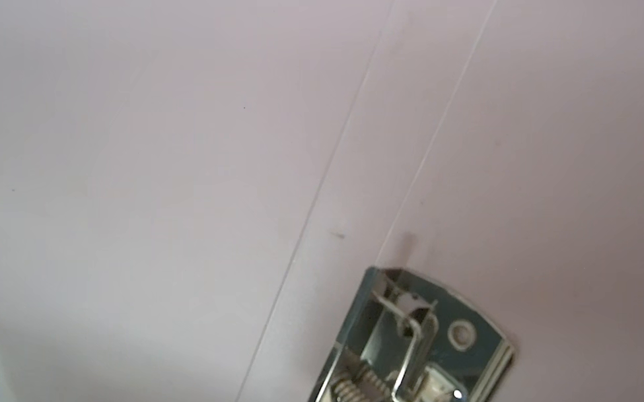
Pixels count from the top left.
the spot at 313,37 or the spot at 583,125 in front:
The spot at 583,125
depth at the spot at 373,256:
4.1 in
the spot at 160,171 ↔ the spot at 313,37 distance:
2.4 in
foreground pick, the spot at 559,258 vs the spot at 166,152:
The spot at 559,258
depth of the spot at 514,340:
3.3 in
